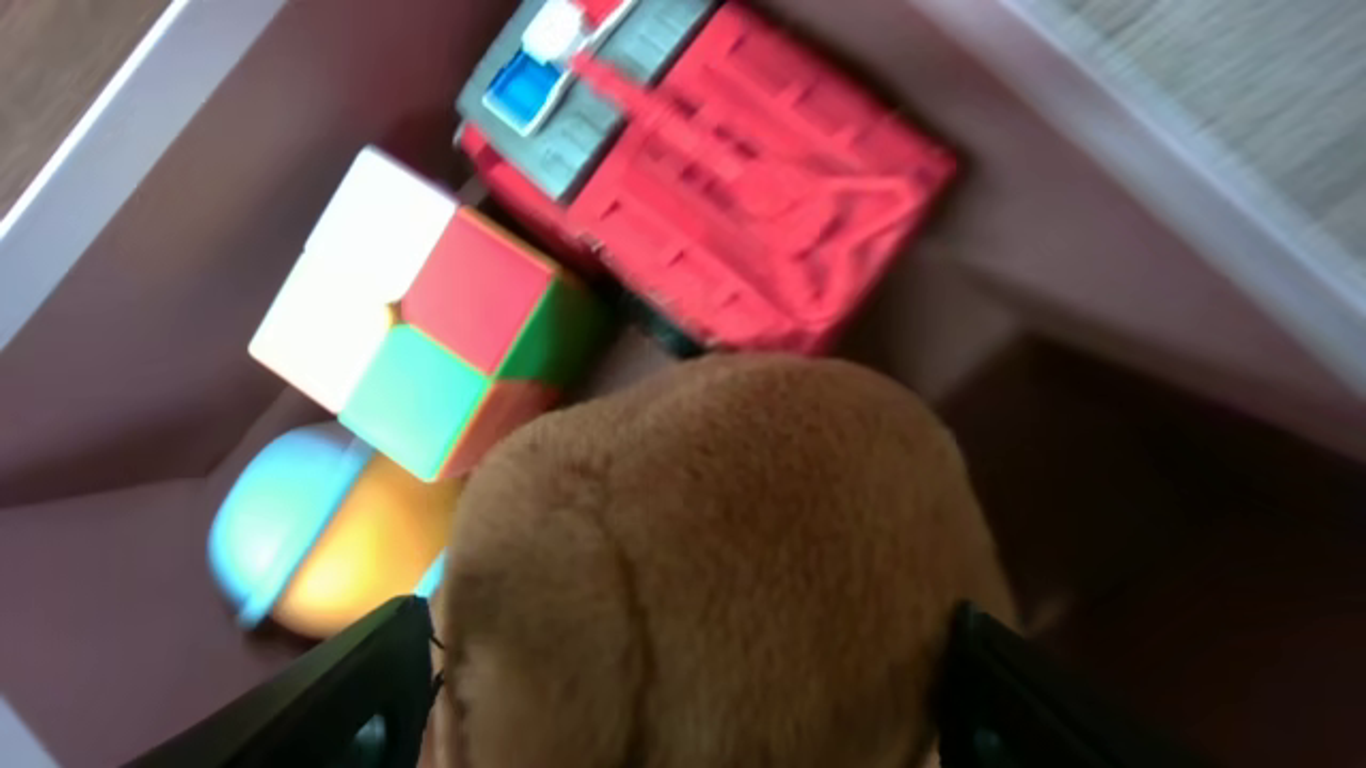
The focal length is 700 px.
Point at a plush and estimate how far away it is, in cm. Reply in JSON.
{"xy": [705, 491], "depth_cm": 8.7}
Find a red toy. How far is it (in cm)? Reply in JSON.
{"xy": [748, 195], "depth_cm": 11.2}
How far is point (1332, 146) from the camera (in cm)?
16.2
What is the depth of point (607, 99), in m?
0.11
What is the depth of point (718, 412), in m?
0.09
